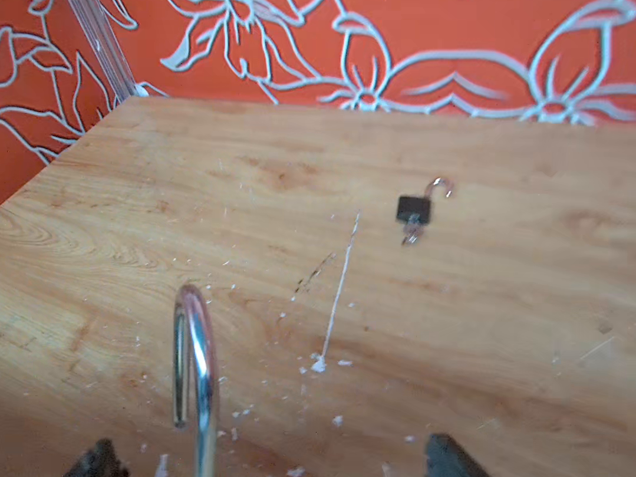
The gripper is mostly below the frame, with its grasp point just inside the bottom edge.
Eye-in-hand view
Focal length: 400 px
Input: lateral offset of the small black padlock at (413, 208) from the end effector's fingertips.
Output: 5.8 inches to the right.
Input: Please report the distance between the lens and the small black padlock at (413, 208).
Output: 16.0 inches.
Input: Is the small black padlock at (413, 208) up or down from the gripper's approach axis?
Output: Down.
